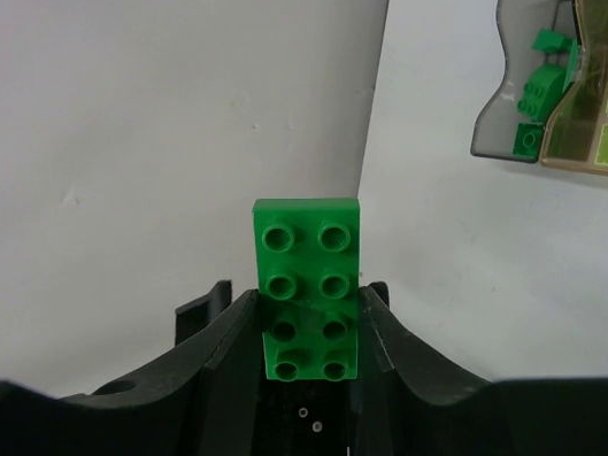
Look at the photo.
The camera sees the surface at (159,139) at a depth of seventy centimetres.
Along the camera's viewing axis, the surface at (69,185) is sixty-six centimetres out.
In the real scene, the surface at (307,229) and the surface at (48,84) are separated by sixty-three centimetres, point to point.
